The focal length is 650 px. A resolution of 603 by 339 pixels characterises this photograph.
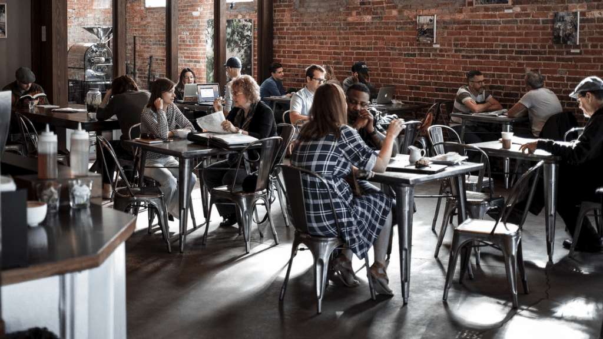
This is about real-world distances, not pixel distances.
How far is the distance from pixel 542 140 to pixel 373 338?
217cm

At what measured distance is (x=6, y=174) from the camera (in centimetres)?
264

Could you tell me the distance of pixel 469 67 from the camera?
8.30m

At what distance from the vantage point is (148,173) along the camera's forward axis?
511 cm

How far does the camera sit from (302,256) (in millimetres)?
4594

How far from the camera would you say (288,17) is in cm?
1035

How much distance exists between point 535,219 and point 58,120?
4.48 m

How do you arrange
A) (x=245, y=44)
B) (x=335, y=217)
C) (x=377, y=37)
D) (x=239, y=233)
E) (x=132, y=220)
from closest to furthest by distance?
(x=132, y=220) → (x=335, y=217) → (x=239, y=233) → (x=377, y=37) → (x=245, y=44)

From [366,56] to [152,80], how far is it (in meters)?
3.33

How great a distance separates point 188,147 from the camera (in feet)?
15.4

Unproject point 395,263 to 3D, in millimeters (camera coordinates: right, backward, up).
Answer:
(641, -4438, -645)

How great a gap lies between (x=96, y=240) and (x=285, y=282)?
5.77ft

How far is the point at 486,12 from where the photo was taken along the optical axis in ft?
26.5

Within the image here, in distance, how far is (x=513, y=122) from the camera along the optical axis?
713 centimetres

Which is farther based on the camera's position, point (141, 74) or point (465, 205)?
point (141, 74)

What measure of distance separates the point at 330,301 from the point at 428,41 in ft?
18.7

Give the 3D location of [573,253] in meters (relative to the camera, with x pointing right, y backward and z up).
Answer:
(1.99, -4.74, -0.61)

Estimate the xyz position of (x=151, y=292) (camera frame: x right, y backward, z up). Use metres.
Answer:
(-0.88, -3.84, -0.72)

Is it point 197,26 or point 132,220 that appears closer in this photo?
point 132,220

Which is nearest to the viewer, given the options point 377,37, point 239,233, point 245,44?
point 239,233

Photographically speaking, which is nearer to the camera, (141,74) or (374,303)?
(374,303)

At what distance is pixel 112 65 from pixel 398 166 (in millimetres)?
6116

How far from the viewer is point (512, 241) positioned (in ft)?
12.0
